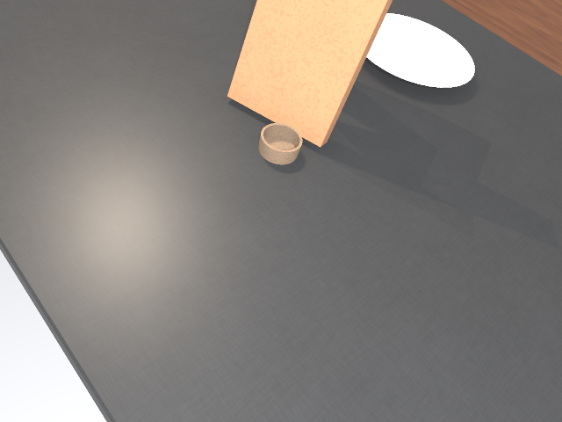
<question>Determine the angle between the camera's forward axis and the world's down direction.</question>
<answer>41°</answer>
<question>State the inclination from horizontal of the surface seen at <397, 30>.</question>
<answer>24°</answer>
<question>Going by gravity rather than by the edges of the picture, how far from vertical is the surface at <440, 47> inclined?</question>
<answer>66°</answer>
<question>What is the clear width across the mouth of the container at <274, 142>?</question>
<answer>37 millimeters</answer>
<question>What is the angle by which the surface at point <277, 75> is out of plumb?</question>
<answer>17°</answer>
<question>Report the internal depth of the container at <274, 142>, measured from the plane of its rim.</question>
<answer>15 millimeters</answer>
